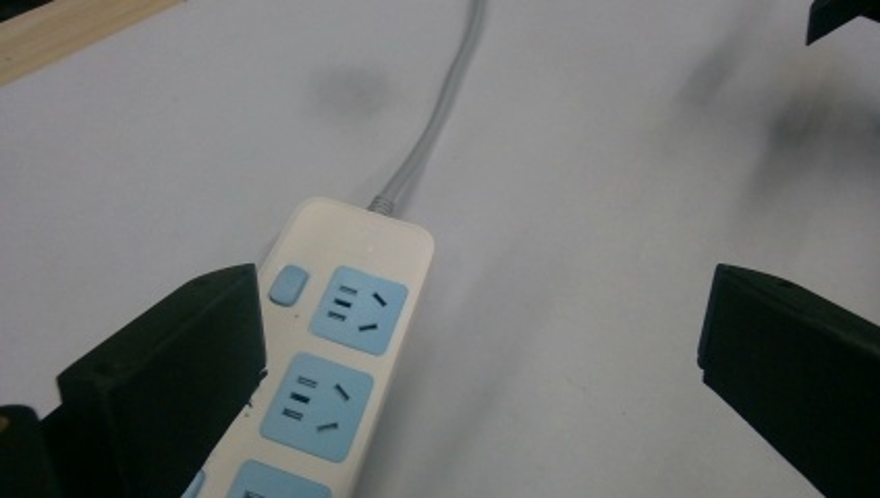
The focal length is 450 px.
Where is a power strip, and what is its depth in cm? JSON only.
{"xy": [343, 270], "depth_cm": 20.4}
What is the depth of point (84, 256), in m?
0.23
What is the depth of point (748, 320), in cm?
7.5
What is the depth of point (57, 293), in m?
0.22
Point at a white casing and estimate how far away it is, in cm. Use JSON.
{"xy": [335, 235], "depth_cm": 21.4}
